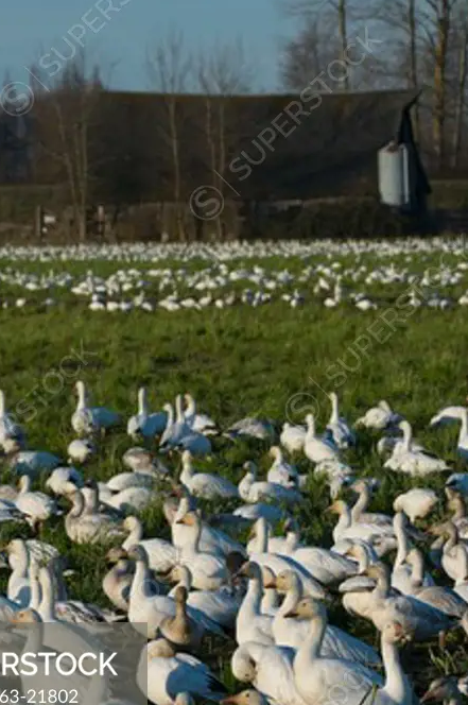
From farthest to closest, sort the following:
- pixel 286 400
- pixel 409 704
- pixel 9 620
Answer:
pixel 286 400 → pixel 9 620 → pixel 409 704

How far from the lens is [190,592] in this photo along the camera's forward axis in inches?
582

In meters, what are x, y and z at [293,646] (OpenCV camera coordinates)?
(0.24, 1.16, 12.59)

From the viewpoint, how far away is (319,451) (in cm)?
2186

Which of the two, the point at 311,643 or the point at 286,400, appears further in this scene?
the point at 286,400

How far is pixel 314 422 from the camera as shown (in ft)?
81.9

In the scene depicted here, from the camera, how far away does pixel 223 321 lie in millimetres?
38624

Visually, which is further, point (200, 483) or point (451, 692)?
point (200, 483)

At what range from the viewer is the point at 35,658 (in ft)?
40.8

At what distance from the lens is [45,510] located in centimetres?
1881

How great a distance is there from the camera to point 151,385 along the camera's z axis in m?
29.6

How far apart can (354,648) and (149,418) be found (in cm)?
1219

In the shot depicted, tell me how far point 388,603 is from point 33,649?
1776 millimetres

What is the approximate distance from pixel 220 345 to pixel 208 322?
3792mm

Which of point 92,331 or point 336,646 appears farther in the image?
point 92,331

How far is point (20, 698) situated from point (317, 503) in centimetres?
798

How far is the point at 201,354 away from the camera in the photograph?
111 feet

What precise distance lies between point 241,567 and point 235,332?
21.7 metres

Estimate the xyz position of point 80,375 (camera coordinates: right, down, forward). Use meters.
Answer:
(-1.51, 0.22, 31.07)

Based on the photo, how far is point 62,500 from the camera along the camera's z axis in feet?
66.0

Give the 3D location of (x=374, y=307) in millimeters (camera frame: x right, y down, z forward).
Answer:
(1836, -591, 41582)

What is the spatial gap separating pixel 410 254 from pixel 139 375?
34253 millimetres

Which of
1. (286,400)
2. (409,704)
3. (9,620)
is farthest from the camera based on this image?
(286,400)
